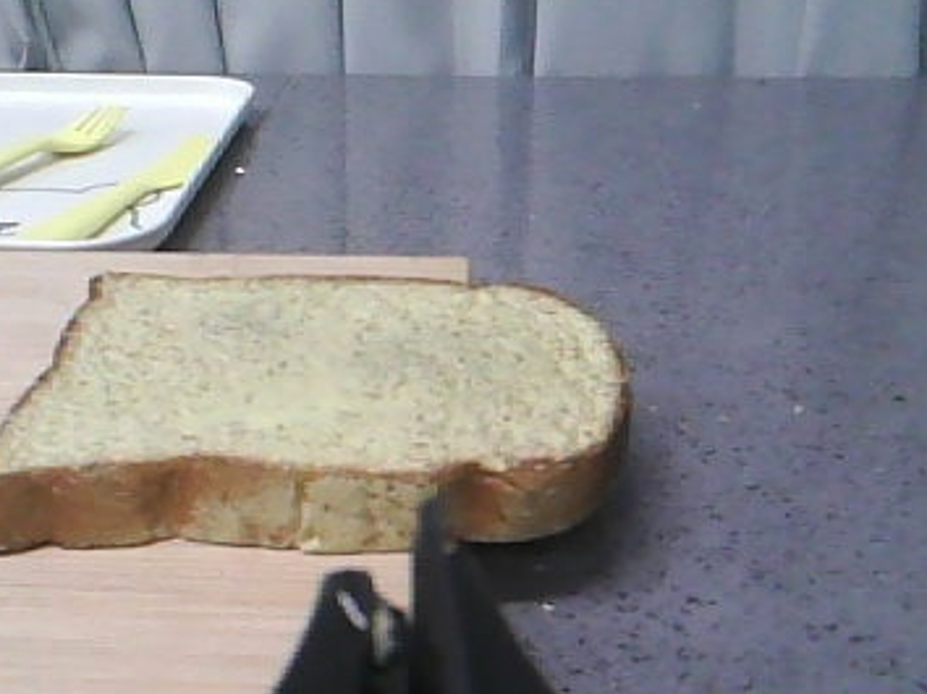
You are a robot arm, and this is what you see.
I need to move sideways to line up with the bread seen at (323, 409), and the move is 1.7 cm to the left.
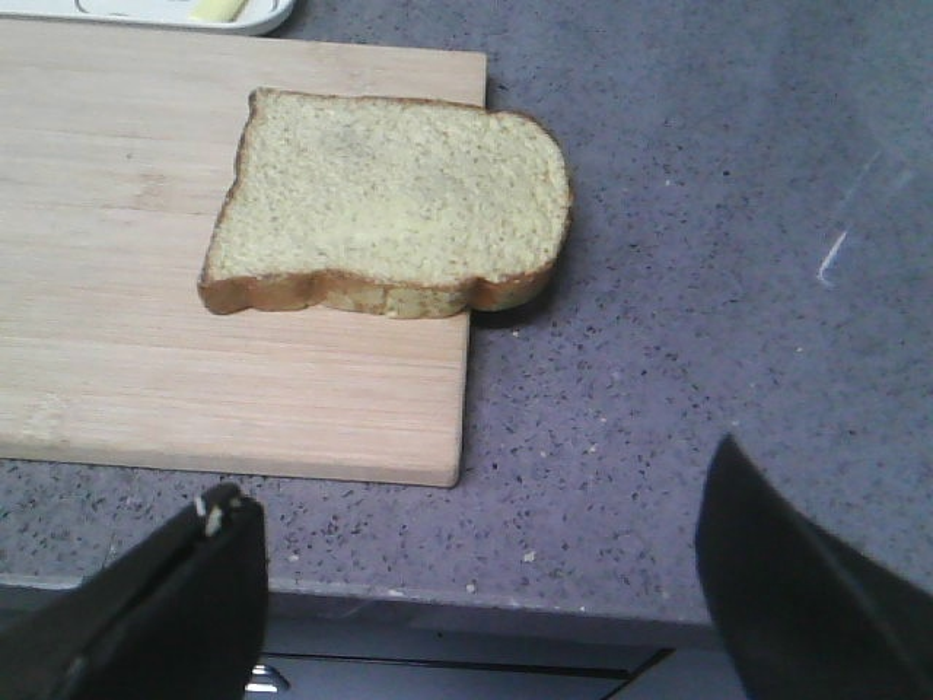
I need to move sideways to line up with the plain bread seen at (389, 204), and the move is 3.4 cm to the left.
